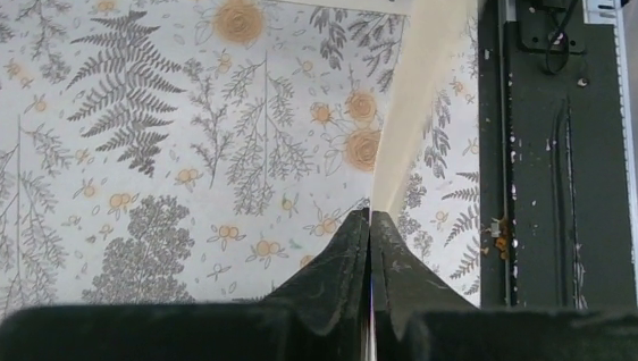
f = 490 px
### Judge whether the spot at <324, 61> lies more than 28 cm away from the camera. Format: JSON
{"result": true}

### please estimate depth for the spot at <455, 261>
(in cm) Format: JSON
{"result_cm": 43.9}

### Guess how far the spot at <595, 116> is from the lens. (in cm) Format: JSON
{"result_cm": 45.7}

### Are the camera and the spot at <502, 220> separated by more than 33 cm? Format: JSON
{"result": true}

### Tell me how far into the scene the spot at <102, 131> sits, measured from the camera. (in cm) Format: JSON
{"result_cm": 45.2}

